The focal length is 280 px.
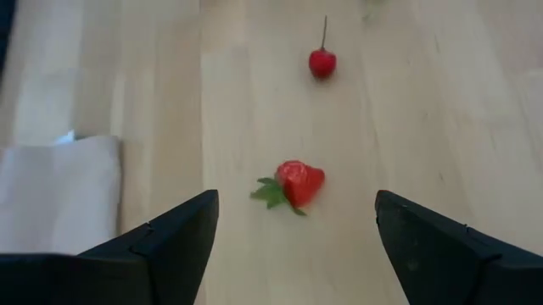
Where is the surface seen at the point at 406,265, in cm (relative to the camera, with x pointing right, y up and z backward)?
(4.2, -3.5, -8.6)

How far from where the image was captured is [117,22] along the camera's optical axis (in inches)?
11.75

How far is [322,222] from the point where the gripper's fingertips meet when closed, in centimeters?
10.0

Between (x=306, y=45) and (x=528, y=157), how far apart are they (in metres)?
0.184

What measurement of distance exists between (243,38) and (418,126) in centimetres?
17.2

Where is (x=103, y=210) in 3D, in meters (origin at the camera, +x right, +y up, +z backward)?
(-0.142, -0.046, -0.226)

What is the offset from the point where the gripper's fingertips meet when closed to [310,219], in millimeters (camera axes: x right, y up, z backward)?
(17, -29, -94)

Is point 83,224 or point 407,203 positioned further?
point 83,224

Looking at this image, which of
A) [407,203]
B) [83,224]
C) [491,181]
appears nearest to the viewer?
[407,203]

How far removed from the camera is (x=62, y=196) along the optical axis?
0.234 metres

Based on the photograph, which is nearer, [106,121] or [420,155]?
[420,155]

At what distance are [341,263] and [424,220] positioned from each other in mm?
129

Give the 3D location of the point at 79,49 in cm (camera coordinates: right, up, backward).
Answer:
(-21.5, 11.6, -29.9)

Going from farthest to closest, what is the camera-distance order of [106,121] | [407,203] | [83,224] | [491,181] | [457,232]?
[106,121] → [83,224] → [491,181] → [407,203] → [457,232]

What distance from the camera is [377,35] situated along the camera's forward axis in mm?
231

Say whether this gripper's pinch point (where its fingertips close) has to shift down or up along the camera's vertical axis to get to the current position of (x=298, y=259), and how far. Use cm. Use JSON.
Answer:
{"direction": "down", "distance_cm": 5.6}

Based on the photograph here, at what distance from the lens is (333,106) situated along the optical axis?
223 millimetres

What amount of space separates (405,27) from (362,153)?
0.116m

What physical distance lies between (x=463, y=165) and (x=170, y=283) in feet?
0.666

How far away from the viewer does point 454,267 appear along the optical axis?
6.6 cm

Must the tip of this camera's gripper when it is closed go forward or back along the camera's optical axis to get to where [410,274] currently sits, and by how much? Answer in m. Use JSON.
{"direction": "back", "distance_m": 0.026}

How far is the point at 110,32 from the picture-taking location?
296 mm

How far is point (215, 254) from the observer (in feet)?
0.690

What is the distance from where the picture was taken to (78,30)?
307 mm

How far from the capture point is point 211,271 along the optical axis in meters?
0.207

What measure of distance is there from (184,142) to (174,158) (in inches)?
0.65
